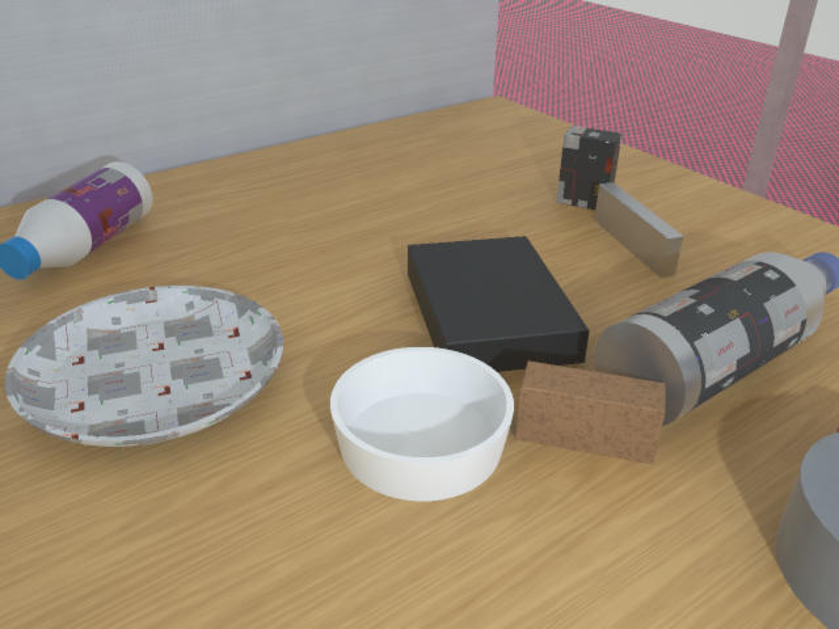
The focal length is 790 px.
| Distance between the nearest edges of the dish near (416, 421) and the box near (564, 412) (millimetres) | 4 |
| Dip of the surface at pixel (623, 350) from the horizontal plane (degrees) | 90 |
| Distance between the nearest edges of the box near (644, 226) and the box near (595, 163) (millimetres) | 14 |
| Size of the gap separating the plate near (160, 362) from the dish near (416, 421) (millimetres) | 48 |
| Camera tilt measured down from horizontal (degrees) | 33 |
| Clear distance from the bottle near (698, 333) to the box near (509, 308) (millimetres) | 23 |
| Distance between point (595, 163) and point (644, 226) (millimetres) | 102 |
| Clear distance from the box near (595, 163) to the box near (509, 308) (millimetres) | 133 |
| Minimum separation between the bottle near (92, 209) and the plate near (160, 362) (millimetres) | 73 |
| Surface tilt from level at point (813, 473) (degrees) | 0 |
